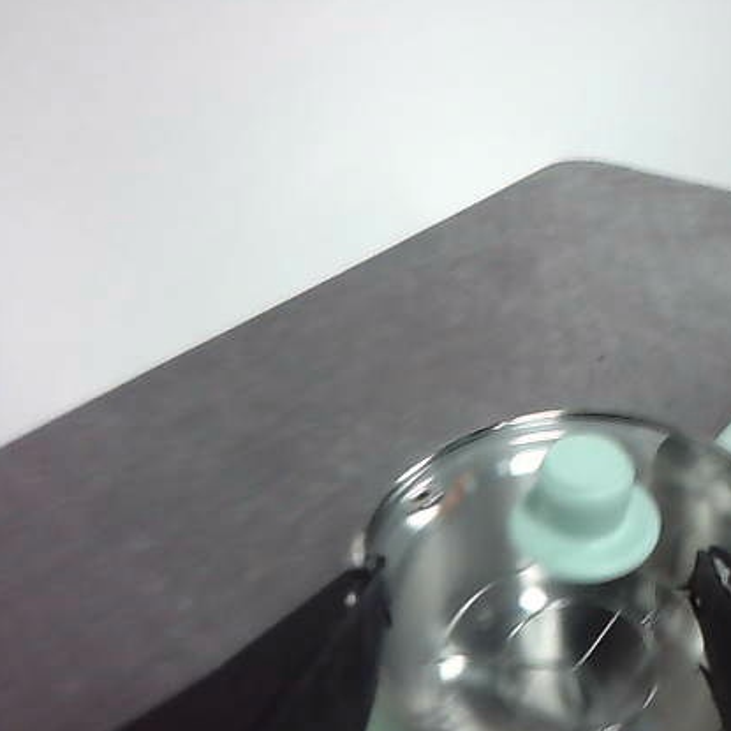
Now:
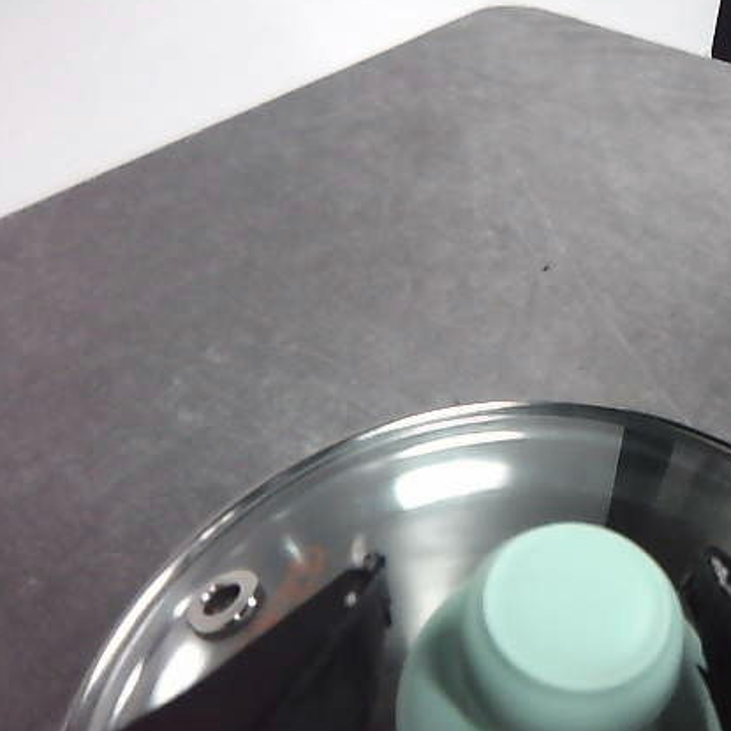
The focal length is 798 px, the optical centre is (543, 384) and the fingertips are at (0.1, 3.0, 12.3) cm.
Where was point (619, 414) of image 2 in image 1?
[630, 420]
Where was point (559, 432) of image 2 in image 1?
[595, 431]
